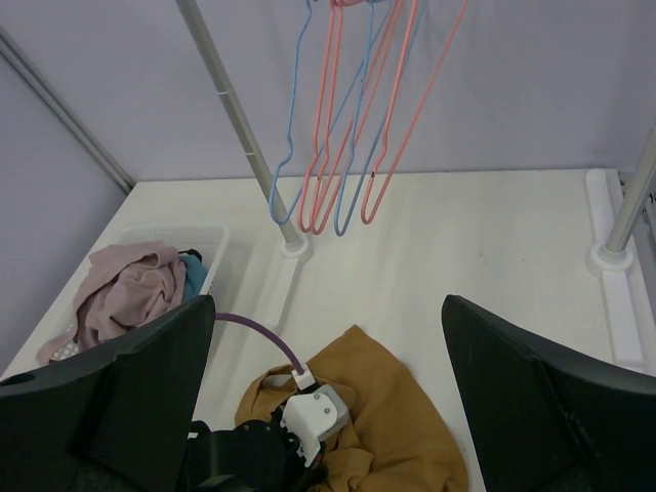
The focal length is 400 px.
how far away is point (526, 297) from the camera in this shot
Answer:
0.610 meters.
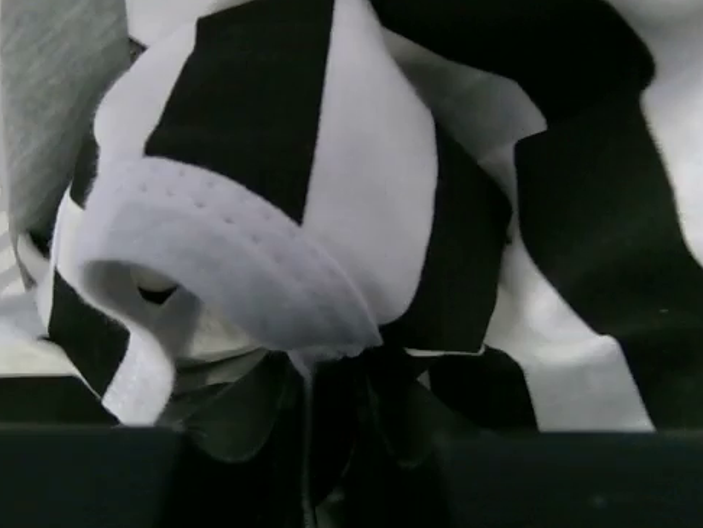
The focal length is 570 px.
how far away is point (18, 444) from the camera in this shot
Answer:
0.034 meters.
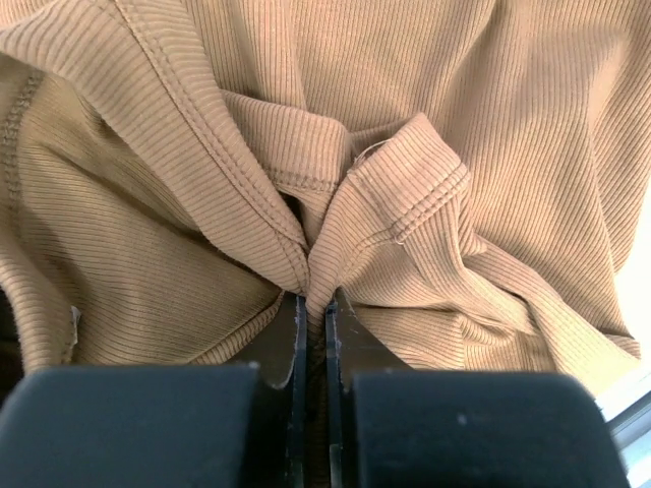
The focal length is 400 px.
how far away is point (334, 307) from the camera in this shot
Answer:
0.122 meters.
